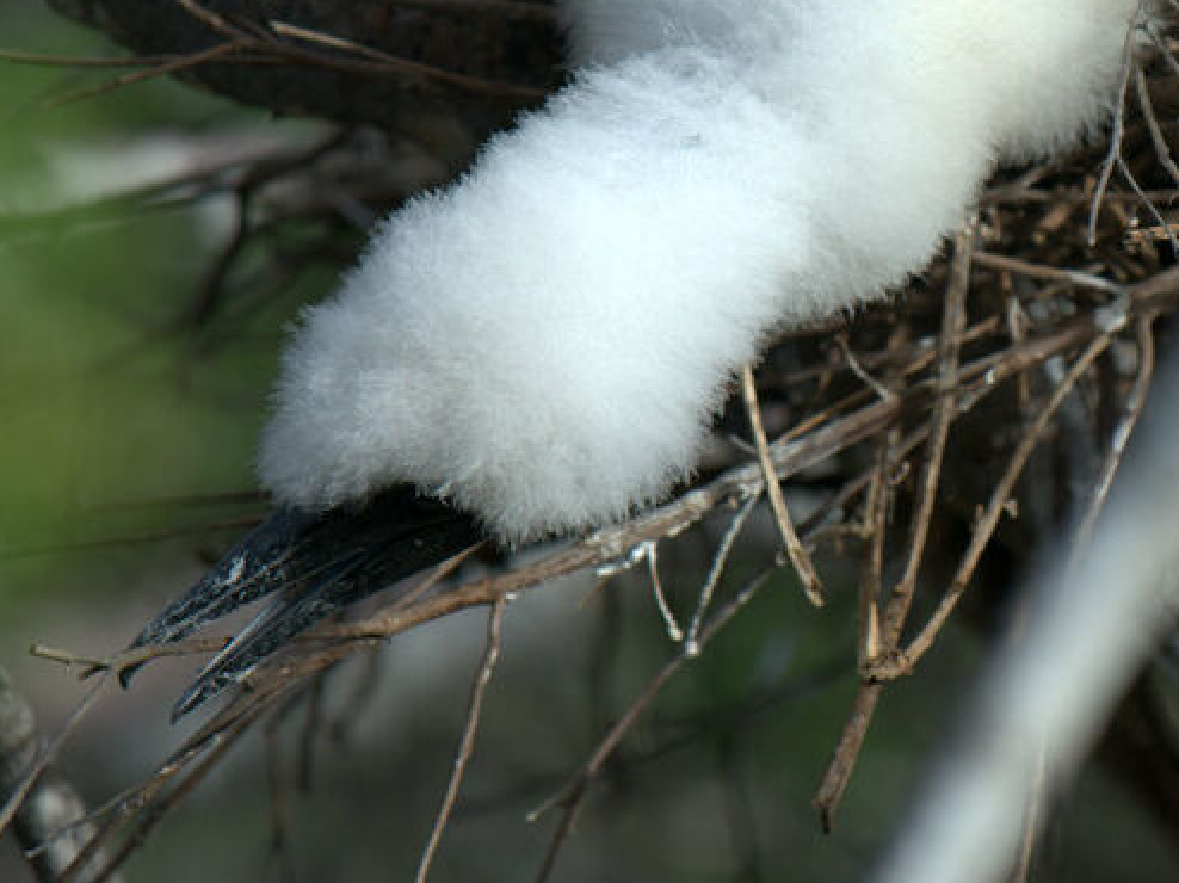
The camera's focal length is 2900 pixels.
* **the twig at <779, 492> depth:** 721 millimeters
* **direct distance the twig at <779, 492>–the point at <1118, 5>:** 158 millimeters
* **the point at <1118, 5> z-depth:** 768 millimeters
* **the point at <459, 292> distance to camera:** 706 millimeters
